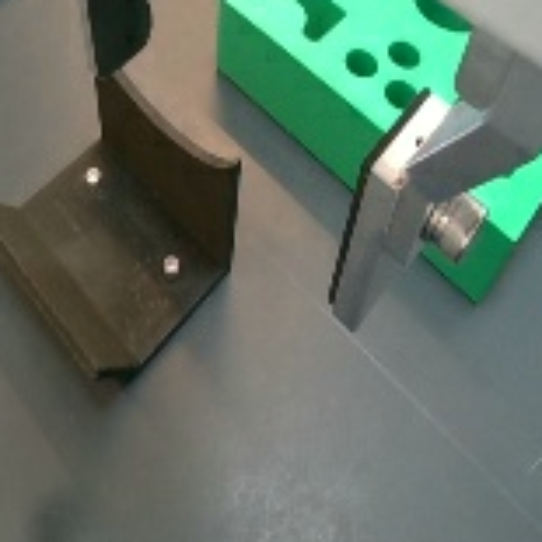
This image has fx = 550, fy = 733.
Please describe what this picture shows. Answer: A dark angled bracket with two shiny screws and a metal gripper jaw with a black pad appear above a grey surface, with a green block containing cut-out holes behind the jaw.
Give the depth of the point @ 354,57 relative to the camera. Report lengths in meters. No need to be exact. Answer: About 0.38 m
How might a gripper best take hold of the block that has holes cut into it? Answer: By its opposite flat sides.
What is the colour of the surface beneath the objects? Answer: Grey.
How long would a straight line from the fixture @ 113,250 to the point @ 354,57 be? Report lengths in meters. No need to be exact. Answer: About 0.19 m
